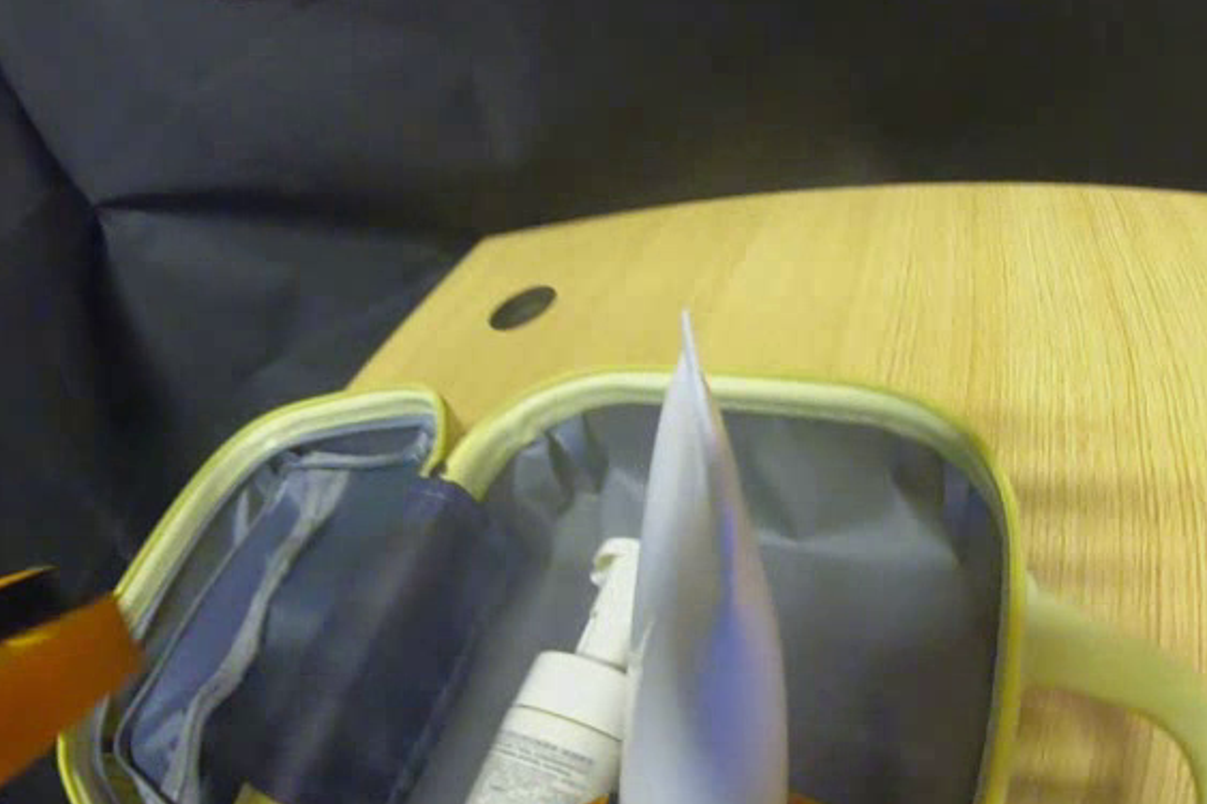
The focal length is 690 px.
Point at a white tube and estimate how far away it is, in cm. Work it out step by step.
Location: (702, 745)
Opposite edges: (637, 636), (778, 646)
Span in the image = √((778 − 637)² + (646 − 636)²) = 141 px
Real span ≈ 2.1 cm
Depth = focal length × real span ÷ span in the image = 690 × 2.1 ÷ 141 = 10.3 cm
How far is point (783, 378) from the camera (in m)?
0.23
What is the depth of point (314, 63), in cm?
32.9
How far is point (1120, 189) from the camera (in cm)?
31.8
